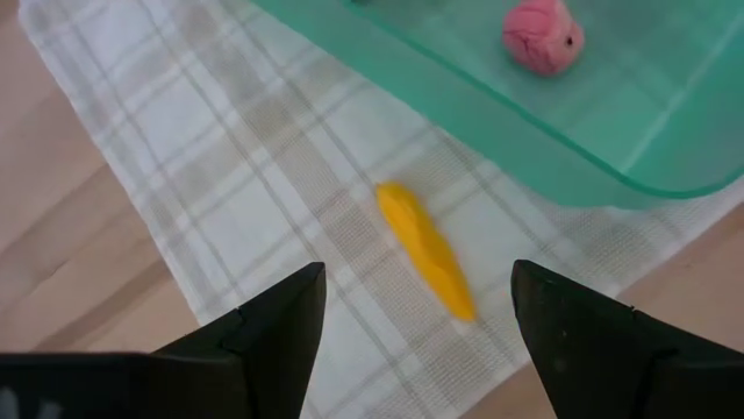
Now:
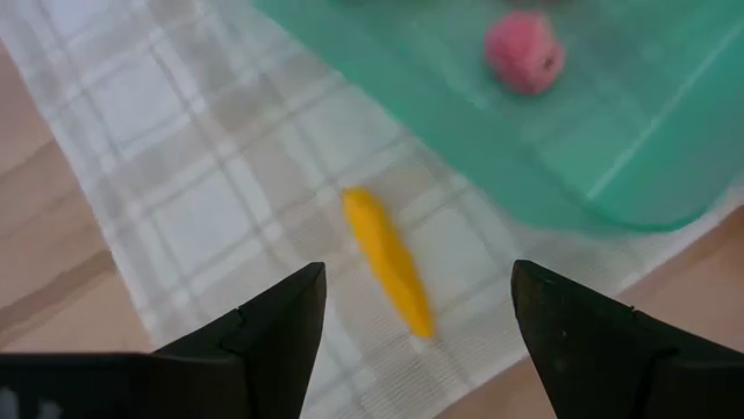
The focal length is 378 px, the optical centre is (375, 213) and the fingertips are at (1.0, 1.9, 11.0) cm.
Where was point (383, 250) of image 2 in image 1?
[419, 238]
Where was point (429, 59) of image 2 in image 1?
[447, 51]
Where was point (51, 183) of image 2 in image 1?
[108, 202]
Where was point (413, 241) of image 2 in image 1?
[448, 228]
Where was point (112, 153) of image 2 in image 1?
[157, 170]
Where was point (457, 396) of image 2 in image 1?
[503, 376]
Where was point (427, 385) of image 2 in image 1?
[472, 368]
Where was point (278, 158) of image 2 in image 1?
[310, 161]
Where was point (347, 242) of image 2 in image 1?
[383, 233]
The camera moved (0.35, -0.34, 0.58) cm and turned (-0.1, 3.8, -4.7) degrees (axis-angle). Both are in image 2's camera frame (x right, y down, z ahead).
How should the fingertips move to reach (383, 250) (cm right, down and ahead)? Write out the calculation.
Match in image 1: (419, 238)
Lens distortion: small
Without the rotation = (419, 238) rotated by (0.1, -3.8, 4.7) degrees = (392, 240)
Disparity in y = 240 - 250 = -10 px
Pixels from centre = 240 - 213 = 27 px
Depth = (focal length * move down - pixels from centre * move ahead) / disparity = (378 * (-0.34) - 27 * 0.58) / (-10) = (-128.52 - 15.66) / (-10) = -144.18 / (-10) = 14.4 cm
Right of the camera = (x - centre x) * depth / focal length = (383 - 375) * 14.4 / 378 = 0.3 cm
Down from the camera = (y - centre y) * depth / focal length = (250 - 213) * 14.4 / 378 = 1.4 cm
Offset = (right, down, depth) - fingertips = (0.3, 1.4, 14.4) - (1.0, 1.9, 11.0) = (-0.7, -0.5, 3.4) cm
Would the fingertips close on that exact spot? no
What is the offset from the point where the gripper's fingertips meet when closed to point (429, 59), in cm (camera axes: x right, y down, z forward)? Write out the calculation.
Match in image 1: (447, 51)
Lens distortion: small
Without the rotation = (447, 51) rotated by (0.1, -3.8, 4.7) degrees = (434, 57)
Disparity in x = 434 - 429 = 5 px, too small to triangulate
Depth by eye: about 16.8 cm
Right of the camera = (x - centre x) * depth / focal length = (429 - 375) * 16.8 / 378 = 2.4 cm
Down from the camera = (y - centre y) * depth / focal length = (59 - 213) * 16.8 / 378 = -6.8 cm
Offset = (right, down, depth) - fingertips = (2.4, -6.8, 16.8) - (1.0, 1.9, 11.0) = (1.4, -8.7, 5.8) cm
Would the fingertips close on that exact spot? no
